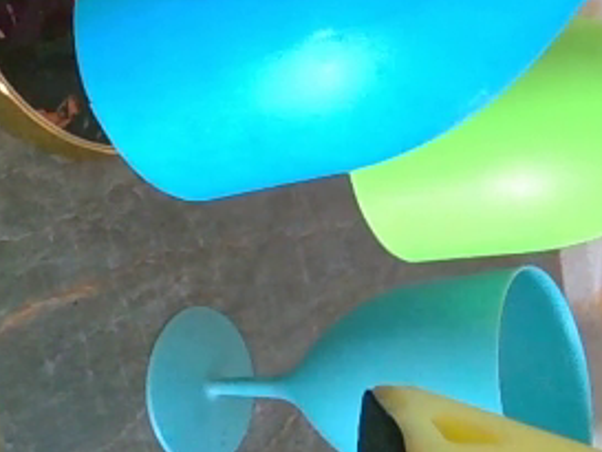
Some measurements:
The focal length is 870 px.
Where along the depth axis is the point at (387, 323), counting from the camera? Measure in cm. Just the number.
34.7
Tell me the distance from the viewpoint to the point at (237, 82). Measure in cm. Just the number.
18.8
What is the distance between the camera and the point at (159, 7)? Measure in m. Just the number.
0.190
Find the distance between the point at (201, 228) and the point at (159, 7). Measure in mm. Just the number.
259
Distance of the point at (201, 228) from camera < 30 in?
Yes.
